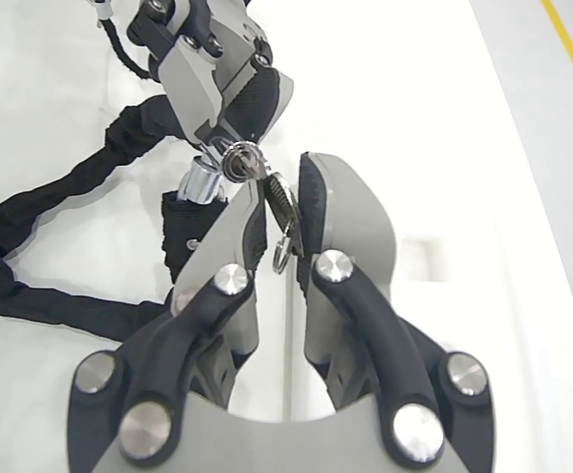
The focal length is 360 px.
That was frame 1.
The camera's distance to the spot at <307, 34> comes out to 0.389 m.
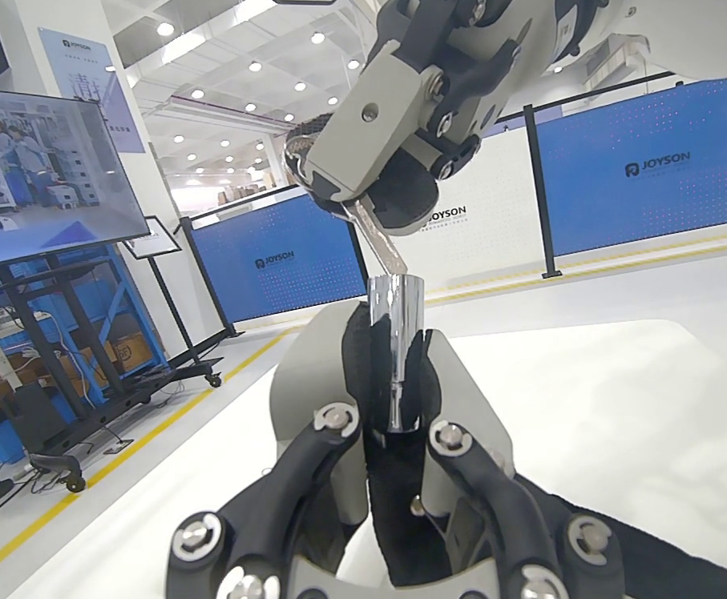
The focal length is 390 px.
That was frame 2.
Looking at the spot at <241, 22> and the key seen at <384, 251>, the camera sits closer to the key seen at <384, 251>.
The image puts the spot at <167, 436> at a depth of 2.023 m.
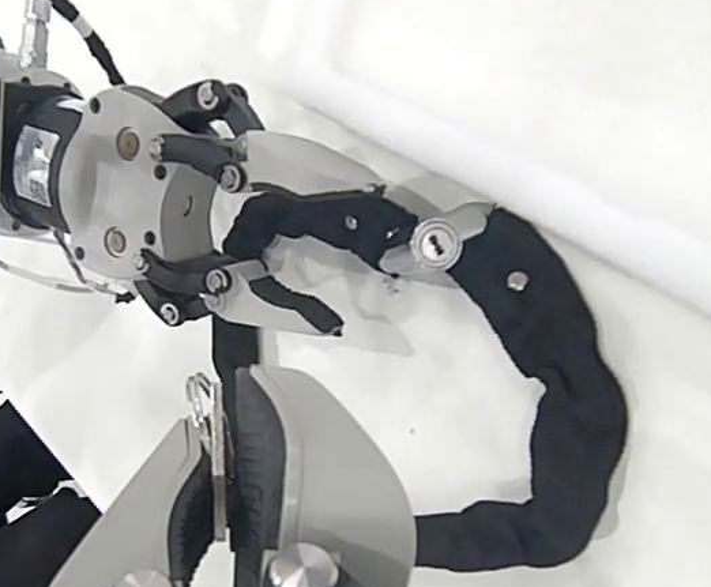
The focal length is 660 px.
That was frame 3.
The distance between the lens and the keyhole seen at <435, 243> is 0.248 m.
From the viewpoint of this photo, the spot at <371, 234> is 0.265 m away.
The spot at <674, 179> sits 0.213 m from the camera.
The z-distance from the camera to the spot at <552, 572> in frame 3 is 0.255 m.
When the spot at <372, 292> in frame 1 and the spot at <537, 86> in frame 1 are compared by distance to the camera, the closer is the spot at <372, 292> in frame 1.
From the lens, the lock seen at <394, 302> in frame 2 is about 0.119 m away.
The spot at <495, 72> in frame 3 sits 0.249 m from the camera.
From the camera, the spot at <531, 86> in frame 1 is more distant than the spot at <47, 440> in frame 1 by 1.203 m.
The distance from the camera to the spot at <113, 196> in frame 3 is 0.262 m.
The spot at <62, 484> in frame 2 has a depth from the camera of 1.805 m.
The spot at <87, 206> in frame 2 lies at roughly 2.361 m from the camera.
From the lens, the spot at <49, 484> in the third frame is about 0.784 m away.
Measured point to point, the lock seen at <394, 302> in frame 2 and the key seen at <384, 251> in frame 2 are 0.026 m apart.
